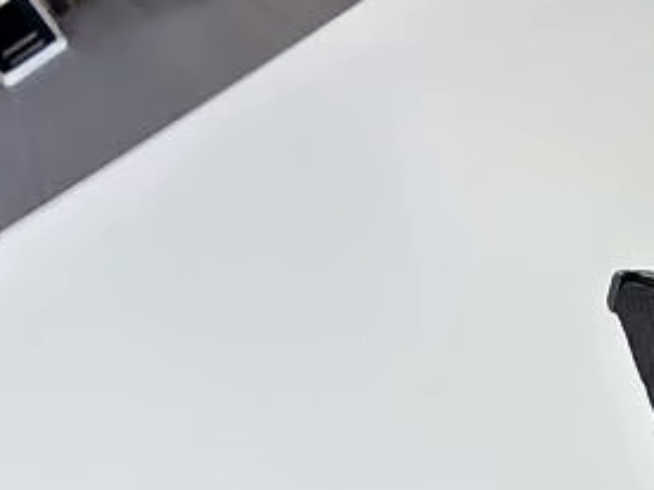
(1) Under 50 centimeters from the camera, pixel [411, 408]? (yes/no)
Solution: yes
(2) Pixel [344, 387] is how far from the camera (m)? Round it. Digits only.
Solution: 0.25
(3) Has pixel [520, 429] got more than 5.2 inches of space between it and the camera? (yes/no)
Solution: yes
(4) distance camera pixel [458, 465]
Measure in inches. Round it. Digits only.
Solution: 9
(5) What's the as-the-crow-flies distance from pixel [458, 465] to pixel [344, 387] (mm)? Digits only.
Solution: 51
